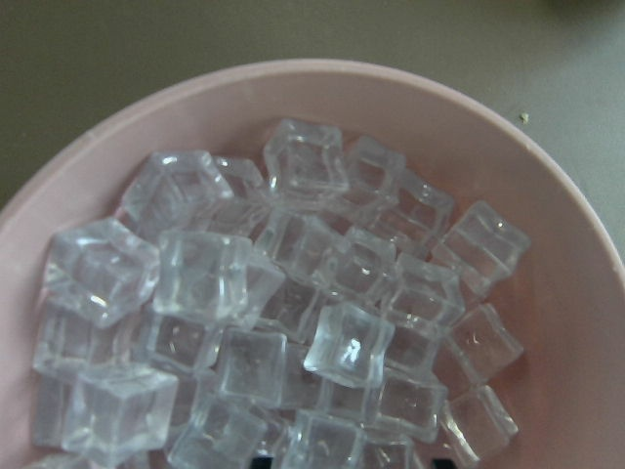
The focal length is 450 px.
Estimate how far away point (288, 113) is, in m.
0.141
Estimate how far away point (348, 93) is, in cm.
13.1
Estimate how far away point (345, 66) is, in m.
0.121
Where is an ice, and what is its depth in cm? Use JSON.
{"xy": [101, 268], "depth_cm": 12.9}
